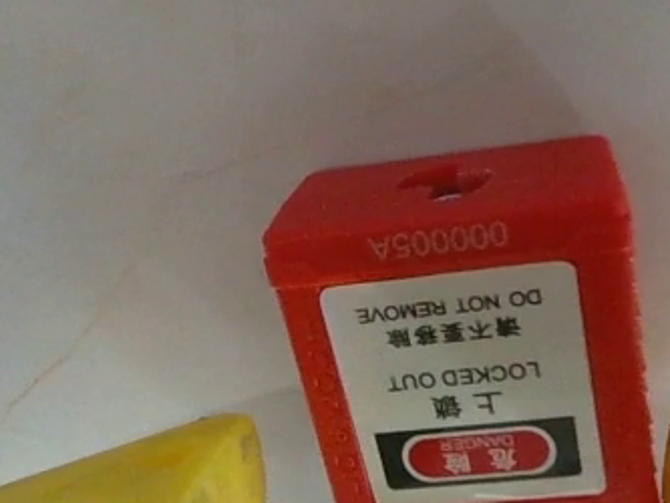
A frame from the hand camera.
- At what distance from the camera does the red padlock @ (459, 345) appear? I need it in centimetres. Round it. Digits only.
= 8
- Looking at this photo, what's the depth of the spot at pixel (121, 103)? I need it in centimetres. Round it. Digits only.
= 10
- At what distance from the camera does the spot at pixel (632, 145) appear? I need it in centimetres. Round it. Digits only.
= 9
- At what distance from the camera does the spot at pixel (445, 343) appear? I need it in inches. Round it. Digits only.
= 3
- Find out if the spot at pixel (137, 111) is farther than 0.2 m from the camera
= no
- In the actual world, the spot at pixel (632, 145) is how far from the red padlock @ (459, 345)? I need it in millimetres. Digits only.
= 32
